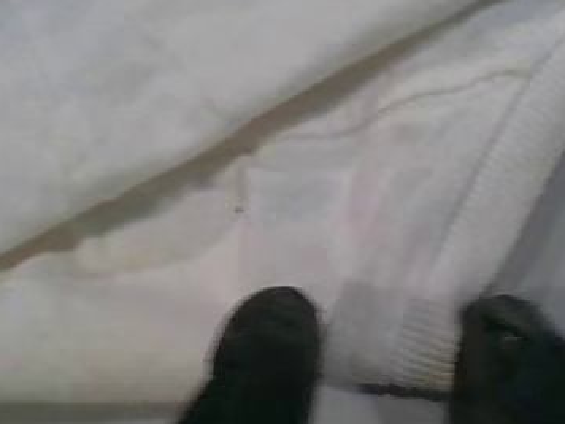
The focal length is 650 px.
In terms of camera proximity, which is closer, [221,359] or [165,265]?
[221,359]

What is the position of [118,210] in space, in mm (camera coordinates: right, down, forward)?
(-33, 0, 135)

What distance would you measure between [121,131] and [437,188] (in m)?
0.063

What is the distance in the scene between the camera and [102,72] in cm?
13.6

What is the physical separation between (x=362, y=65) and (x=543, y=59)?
3.0cm

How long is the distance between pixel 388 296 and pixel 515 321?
0.025 meters

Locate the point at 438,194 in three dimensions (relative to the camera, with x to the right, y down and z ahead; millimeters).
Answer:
(25, -3, 103)

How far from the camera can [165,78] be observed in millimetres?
129

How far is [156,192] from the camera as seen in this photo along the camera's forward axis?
0.132 meters

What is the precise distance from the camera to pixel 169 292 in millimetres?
128

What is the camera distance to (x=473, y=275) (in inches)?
3.82

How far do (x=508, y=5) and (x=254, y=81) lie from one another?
0.044 meters

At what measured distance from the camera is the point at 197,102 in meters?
0.123

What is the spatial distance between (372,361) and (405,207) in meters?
0.026

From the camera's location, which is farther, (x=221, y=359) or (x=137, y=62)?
(x=137, y=62)

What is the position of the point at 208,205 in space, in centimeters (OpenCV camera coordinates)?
(-1.4, -0.1, 12.8)

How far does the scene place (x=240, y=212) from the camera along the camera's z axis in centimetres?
12.5

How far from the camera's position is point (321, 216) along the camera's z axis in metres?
0.116

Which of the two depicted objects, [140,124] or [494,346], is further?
[140,124]

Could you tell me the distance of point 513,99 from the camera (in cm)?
10.0

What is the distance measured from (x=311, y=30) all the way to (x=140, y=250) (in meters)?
0.055
